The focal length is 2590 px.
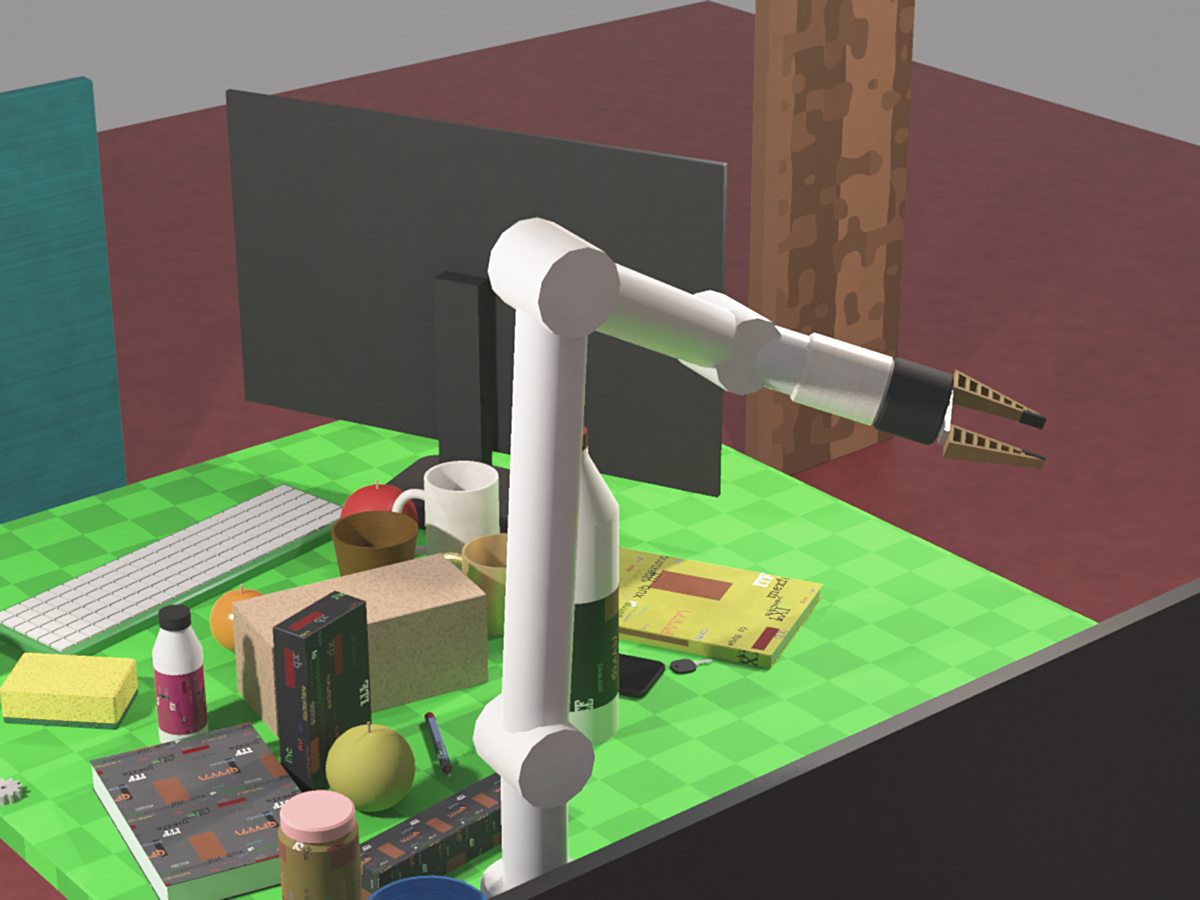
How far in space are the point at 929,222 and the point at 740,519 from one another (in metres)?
3.845

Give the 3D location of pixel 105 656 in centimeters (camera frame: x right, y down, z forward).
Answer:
(-50.1, 20.9, 262.9)

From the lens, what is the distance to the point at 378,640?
98.27 inches

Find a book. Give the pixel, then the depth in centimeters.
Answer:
[199,812], 230.5 centimeters

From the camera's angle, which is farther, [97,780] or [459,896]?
[97,780]

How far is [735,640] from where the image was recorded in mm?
2626

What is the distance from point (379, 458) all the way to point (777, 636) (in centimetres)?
64.5

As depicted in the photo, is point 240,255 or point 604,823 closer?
point 604,823

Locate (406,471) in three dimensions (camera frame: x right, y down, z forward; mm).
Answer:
(-225, 25, 3011)

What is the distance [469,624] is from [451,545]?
21.5 cm

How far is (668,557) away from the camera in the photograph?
279.7 centimetres

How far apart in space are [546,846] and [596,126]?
17.678ft

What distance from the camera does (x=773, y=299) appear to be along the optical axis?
5.047m

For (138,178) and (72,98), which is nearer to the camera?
(72,98)

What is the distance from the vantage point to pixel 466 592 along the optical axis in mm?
2540

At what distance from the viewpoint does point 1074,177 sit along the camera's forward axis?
6970 millimetres

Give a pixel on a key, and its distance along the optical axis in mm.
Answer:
(687, 665), 2603 mm

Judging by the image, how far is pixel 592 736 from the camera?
2462 millimetres

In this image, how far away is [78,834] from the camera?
232.8 cm
